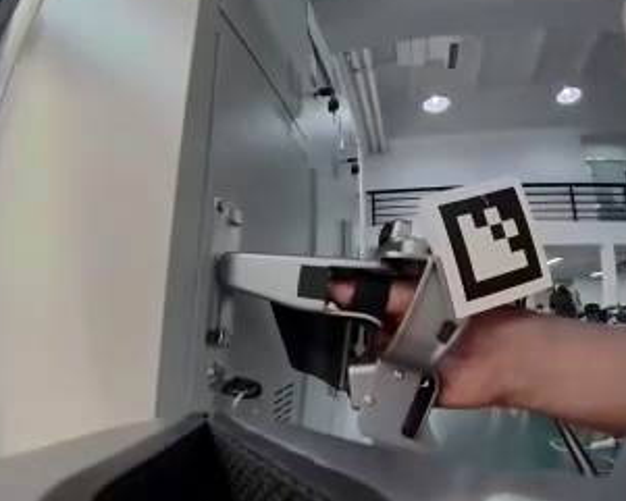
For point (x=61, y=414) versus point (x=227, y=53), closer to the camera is point (x=61, y=414).
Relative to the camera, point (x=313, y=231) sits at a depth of 48.4 centimetres.
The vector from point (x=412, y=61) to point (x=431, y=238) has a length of 640.2 centimetres.
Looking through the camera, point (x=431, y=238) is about 16.5 centimetres away.
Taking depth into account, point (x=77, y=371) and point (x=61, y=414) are 4.4 centimetres apart.
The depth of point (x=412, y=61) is 533.1 centimetres.
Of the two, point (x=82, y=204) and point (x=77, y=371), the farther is point (x=82, y=204).
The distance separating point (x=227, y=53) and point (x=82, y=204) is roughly 18.0 centimetres.
